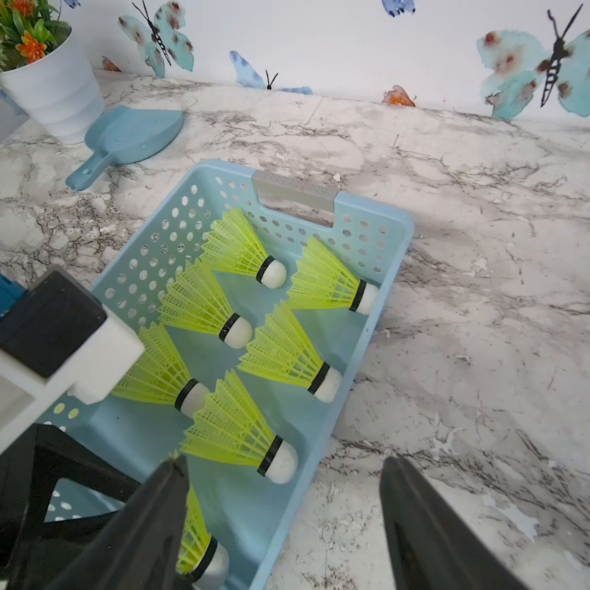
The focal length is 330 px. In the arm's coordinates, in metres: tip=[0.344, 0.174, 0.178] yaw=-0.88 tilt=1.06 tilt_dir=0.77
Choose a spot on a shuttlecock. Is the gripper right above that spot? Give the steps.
Shuttlecock: at (231, 437)
Going straight down, the gripper lands at: (303, 503)
Gap right in the image ≈ -0.057 m
Gap up in the image ≈ 0.044 m
Image right, in the arm's axes = (cos(yaw), sin(yaw)) = (cos(-0.88), sin(-0.88)) = (0.637, -0.771)
Image up, in the arm's axes = (-sin(yaw), cos(yaw)) = (0.771, 0.637)
Move = gap right × image right + gap up × image up = -0.057 × (0.637, -0.771) + 0.044 × (0.771, 0.637) = (-0.002, 0.072) m
New position = tip + move = (0.344, 0.174) + (-0.002, 0.072) = (0.342, 0.246) m
Length of the move = √((-0.002)² + 0.072²) = 0.072 m
Lined up (within 0.02 m)? 0.072 ≥ 0.02, so no
